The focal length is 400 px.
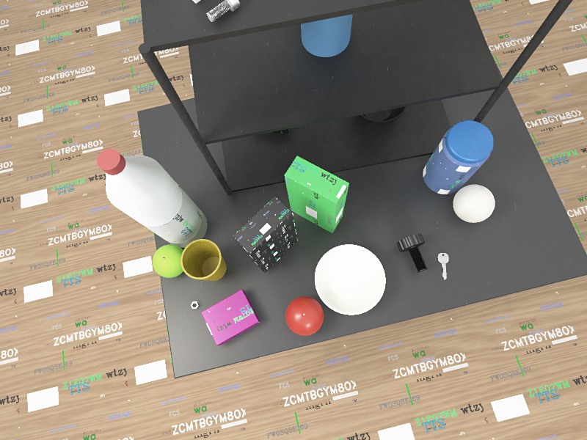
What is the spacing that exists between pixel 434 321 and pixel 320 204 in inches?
33.60

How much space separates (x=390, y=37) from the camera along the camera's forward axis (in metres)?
0.65

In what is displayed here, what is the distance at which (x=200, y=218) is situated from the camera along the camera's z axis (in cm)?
75.3

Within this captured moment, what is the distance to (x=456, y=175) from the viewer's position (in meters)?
0.70

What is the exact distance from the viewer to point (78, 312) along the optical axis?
4.529 ft

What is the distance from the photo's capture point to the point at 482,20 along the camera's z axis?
164.1 centimetres

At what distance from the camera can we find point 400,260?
0.76m

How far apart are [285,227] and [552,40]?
159.8cm

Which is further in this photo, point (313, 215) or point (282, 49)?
point (313, 215)

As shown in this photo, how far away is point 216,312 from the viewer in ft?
2.36

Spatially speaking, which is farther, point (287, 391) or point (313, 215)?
point (287, 391)

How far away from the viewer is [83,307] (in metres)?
1.39

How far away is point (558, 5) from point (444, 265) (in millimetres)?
440

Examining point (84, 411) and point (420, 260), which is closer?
point (420, 260)

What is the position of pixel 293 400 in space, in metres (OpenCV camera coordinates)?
(0.001, 0.572, 1.262)

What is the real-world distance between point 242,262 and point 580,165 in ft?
4.42

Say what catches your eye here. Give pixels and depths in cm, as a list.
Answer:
- bottle (151, 197): 56.1 cm
- bowl (350, 279): 74.7 cm
- box (230, 317): 71.4 cm

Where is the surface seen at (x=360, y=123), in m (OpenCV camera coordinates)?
(0.141, -0.203, 0.837)
